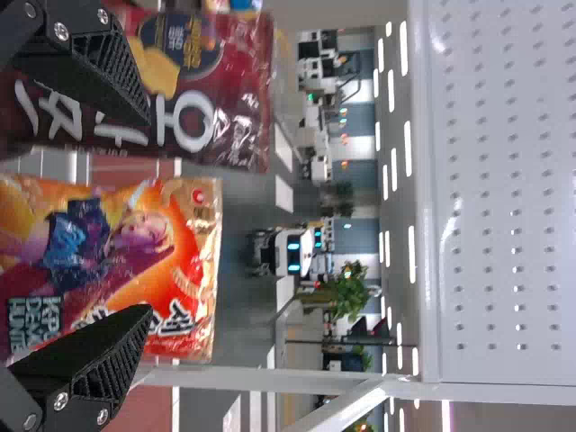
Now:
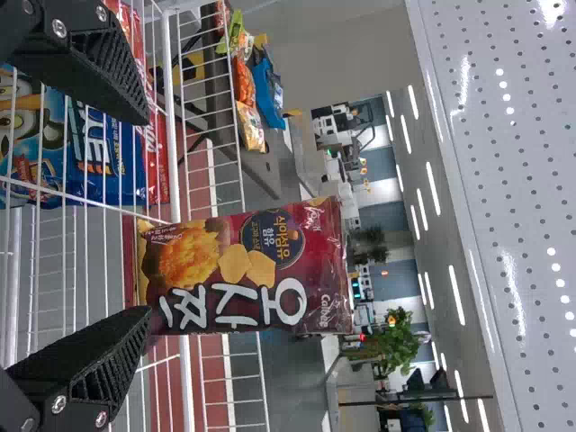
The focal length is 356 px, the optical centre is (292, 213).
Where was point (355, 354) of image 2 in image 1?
[308, 298]
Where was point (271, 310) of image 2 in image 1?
[167, 127]
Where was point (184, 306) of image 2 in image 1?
[52, 105]
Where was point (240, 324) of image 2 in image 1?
[127, 141]
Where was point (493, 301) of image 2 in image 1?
[435, 151]
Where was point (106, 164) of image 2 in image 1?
out of view
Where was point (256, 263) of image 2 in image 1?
[154, 65]
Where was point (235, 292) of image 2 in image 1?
hidden
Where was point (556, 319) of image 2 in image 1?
[500, 177]
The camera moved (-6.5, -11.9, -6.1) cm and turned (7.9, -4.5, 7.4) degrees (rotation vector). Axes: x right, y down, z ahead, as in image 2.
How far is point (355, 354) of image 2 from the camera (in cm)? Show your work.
In image 1: (308, 298)
Lens distortion: small
With the camera's turn undone = (308, 298) rotated by (-7.9, 4.5, -7.4) degrees = (352, 348)
Disparity in y = 348 − 354 = -6 px, too small to triangulate
Depth ≈ 632.7 cm
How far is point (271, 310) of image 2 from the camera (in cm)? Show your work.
In image 1: (167, 127)
Lens distortion: small
With the camera's turn undone = (167, 127) rotated by (-7.9, 4.5, -7.4) degrees = (193, 193)
Disparity in y = 193 − 310 = -117 px
Pixels from centre = 193 − 213 = -20 px
Depth = (focal length × move down − pixels from centre × move ahead) / disparity = (356 × (-11.9) − (-20) × (-6.1)) / (-117) = (-4236.4 − 122) / (-117) = -4358.4 / (-117) = 37.3 cm
